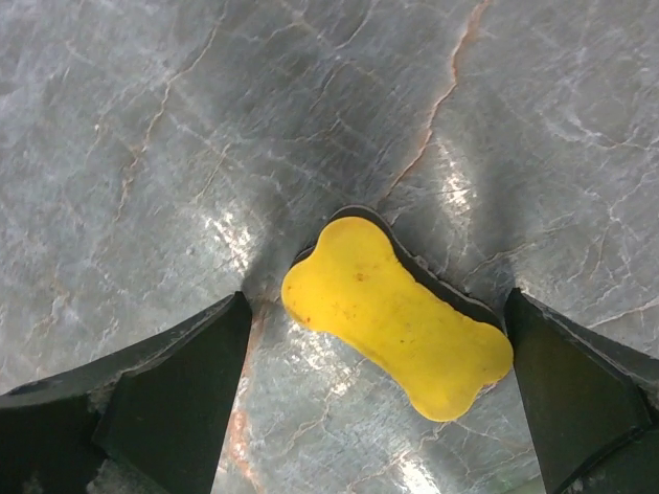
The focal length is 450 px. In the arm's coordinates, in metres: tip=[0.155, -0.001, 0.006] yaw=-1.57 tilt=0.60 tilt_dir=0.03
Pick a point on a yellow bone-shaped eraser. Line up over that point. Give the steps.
Yellow bone-shaped eraser: pixel (360, 293)
Where the gripper would land: (376, 303)
Error right in the picture ≈ -0.004 m
Error up in the picture ≈ 0.011 m
Picture right, in the arm's axes = (cos(yaw), sin(yaw)) = (cos(-1.57), sin(-1.57)) = (0.001, -1.000)
Picture up, in the arm's axes = (-sin(yaw), cos(yaw)) = (1.000, 0.001)
Move = error right × picture right + error up × picture up = -0.004 × (0.001, -1.000) + 0.011 × (1.000, 0.001) = (0.011, 0.004) m
Target = tip + move = (0.155, -0.001) + (0.011, 0.004) = (0.166, 0.003) m
Length of the move = √(0.011² + 0.004²) = 0.012 m
Already lined up (within 0.02 m)? 0.012 < 0.02, so yes
